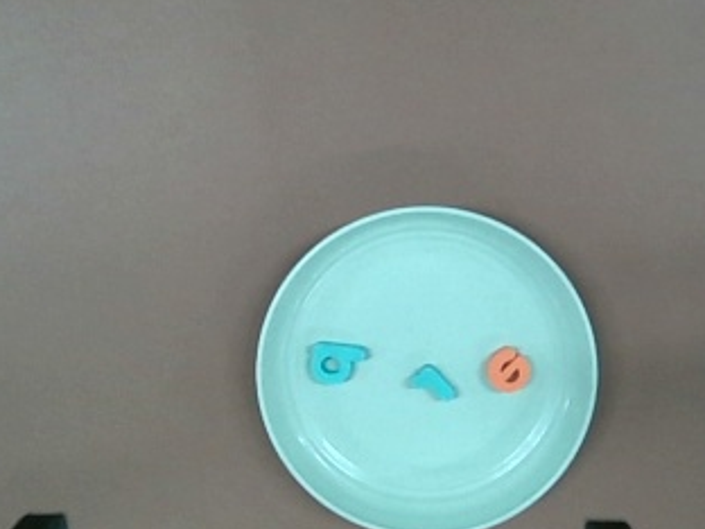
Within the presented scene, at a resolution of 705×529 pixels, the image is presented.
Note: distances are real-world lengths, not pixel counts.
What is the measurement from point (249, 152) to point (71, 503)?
0.820ft

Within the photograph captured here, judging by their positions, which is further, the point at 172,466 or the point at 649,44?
the point at 172,466

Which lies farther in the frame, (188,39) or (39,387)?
(39,387)

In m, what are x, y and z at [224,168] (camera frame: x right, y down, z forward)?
(-0.077, -0.058, 0.532)

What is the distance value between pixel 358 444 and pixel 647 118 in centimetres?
26.3

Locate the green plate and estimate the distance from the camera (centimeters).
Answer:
[428,272], 52.7 centimeters

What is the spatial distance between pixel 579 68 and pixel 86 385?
358 millimetres

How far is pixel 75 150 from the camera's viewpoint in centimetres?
53.7

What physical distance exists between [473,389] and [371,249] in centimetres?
10.6

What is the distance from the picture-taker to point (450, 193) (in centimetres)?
52.4

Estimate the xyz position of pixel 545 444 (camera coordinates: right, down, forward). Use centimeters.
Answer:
(11.7, 10.8, 52.8)

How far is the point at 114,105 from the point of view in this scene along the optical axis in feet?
1.743

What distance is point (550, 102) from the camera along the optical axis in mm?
512

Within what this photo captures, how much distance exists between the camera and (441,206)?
526 mm

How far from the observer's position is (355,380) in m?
0.538

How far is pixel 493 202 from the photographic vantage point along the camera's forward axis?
52.3 centimetres

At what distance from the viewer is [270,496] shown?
0.557 m
